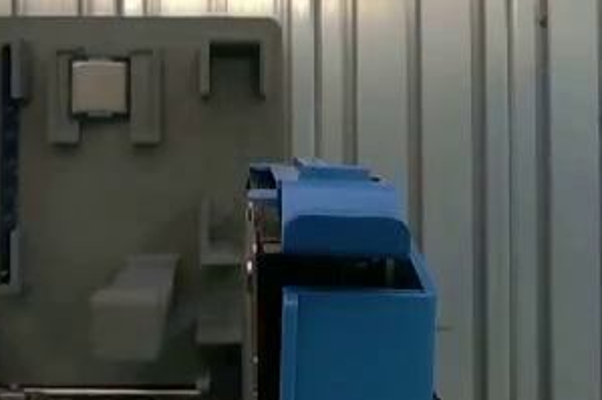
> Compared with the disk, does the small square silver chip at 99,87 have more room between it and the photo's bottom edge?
Yes.
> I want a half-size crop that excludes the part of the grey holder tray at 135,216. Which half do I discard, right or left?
Left.
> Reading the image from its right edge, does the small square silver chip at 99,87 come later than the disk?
Yes.
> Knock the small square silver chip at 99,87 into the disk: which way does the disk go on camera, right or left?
Right.
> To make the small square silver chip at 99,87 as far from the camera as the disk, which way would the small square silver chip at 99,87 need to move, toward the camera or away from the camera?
Toward the camera.
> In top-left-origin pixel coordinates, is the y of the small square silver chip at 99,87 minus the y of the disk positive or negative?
Negative.
